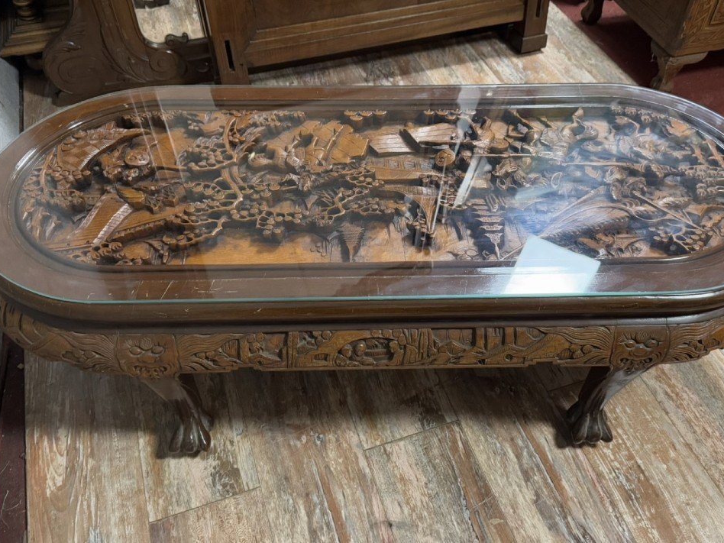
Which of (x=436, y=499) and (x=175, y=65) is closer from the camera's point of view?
(x=436, y=499)

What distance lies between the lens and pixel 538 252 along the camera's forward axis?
1.05m

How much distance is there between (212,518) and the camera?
1220 mm

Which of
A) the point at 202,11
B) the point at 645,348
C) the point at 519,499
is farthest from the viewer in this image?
the point at 202,11

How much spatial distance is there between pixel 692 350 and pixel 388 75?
1.53 m

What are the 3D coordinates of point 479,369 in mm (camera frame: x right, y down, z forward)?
(269, 224, 1427)

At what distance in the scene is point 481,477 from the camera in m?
1.27

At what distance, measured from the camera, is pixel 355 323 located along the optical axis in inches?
40.4

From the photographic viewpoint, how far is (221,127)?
4.23 feet

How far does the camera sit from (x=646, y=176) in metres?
1.19

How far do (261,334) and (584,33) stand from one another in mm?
1995

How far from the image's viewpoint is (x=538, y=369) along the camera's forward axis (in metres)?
1.43

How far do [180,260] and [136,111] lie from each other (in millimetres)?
444

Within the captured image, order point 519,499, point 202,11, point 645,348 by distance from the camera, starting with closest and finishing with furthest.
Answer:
point 645,348 → point 519,499 → point 202,11

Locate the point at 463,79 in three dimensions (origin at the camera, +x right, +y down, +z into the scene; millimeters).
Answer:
(363, -685, 2215)

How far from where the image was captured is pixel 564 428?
1330 mm

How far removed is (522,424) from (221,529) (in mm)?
654

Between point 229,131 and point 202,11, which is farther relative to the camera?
point 202,11

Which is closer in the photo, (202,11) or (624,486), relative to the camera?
(624,486)

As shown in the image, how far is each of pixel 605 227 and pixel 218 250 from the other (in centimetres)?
67

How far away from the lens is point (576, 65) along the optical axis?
7.41 feet

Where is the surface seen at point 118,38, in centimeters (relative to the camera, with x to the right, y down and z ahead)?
(-77, -73, 199)

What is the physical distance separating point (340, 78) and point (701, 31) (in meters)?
1.20
